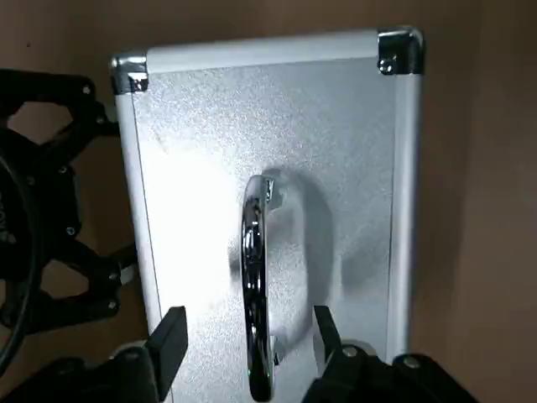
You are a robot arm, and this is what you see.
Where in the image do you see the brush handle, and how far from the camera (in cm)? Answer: can't see any brush handle
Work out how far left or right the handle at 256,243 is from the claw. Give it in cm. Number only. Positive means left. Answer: -0.3
